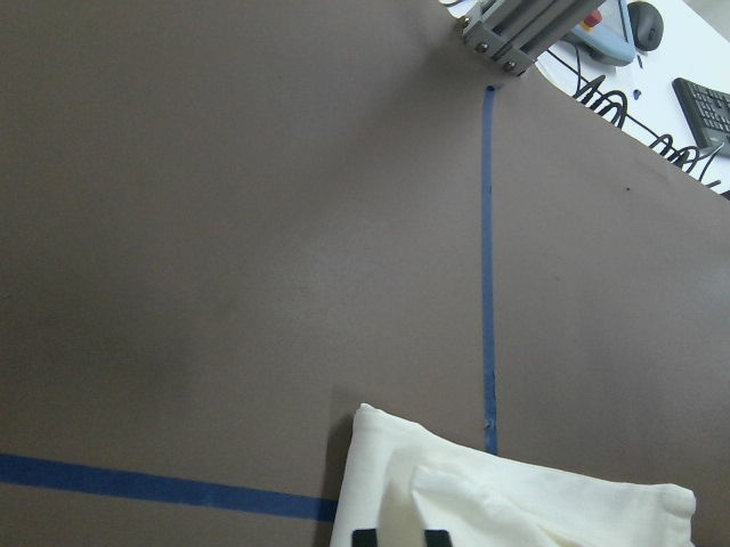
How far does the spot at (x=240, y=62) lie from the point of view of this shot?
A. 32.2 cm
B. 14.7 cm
A.
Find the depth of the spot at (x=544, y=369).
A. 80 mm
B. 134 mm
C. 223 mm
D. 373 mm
D.
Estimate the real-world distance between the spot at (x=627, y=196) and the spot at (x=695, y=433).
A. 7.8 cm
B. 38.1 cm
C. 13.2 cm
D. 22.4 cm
D.
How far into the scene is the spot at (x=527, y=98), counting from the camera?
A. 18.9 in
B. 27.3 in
A.
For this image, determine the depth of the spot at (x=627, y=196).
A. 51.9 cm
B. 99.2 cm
A.
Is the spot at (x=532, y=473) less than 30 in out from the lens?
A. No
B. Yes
B.
